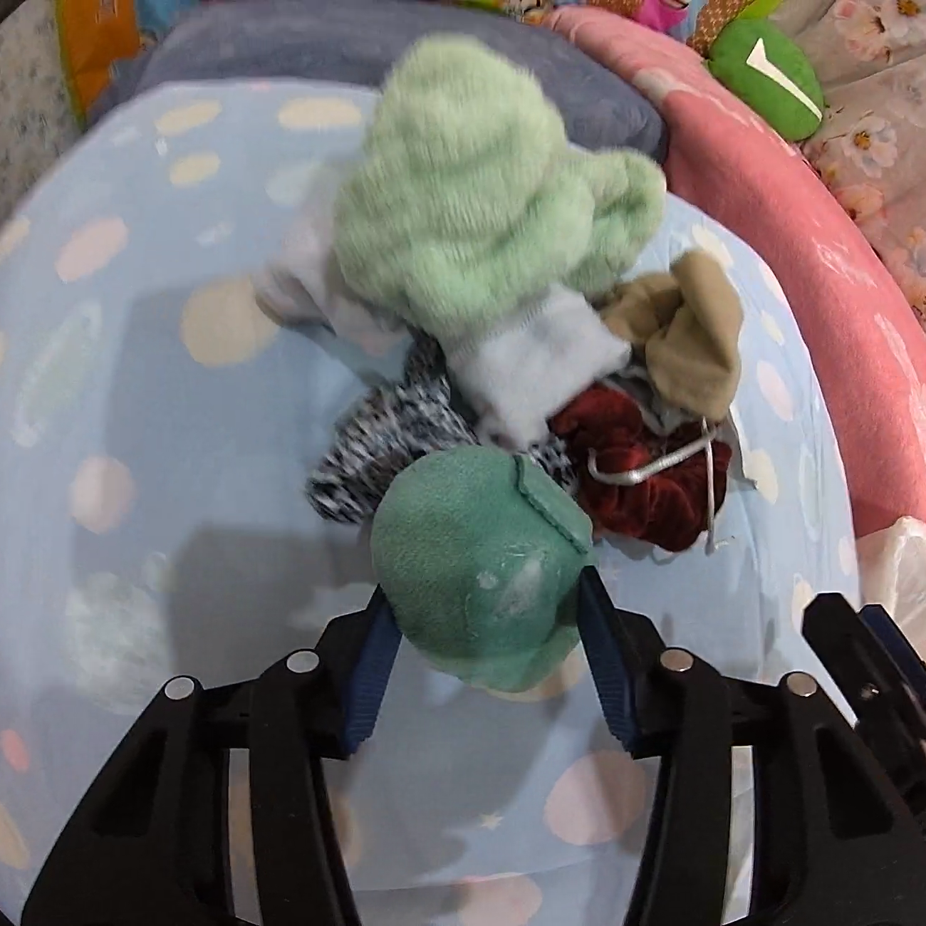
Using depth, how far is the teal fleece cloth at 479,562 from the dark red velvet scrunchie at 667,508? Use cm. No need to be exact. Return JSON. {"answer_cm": 9}
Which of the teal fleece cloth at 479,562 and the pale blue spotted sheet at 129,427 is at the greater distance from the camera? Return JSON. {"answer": "pale blue spotted sheet"}
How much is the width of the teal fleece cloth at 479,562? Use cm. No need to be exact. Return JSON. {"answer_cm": 5}
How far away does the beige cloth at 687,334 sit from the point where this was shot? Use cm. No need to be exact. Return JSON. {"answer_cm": 14}
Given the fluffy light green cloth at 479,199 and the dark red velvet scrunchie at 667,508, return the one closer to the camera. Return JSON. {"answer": "fluffy light green cloth"}
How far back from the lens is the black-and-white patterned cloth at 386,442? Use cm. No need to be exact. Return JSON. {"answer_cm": 14}
